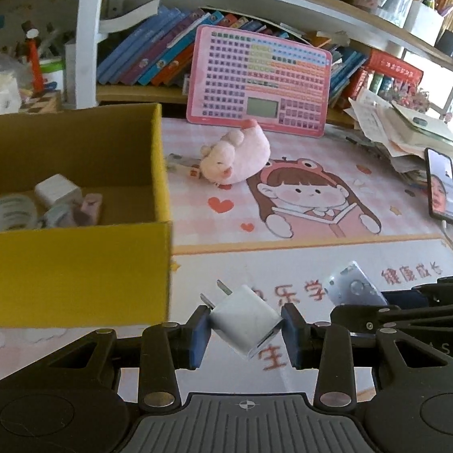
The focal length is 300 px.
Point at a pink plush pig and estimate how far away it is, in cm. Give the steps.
Pixel: (235, 156)
Edges: (203, 177), (266, 136)
Apparent size = √((266 - 203)² + (177 - 136)²) = 75 px
True size ≈ 10.8 cm
Depth = focal length × true size / apparent size = 300 × 10.8 / 75 = 43.2 cm
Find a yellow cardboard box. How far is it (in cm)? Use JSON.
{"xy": [46, 271], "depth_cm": 17.1}
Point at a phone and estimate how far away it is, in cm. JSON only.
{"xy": [441, 188], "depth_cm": 52.3}
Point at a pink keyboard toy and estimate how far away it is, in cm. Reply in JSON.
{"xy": [260, 82], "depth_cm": 58.0}
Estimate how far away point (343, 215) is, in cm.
45.3
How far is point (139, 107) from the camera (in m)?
0.31
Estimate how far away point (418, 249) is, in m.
0.43
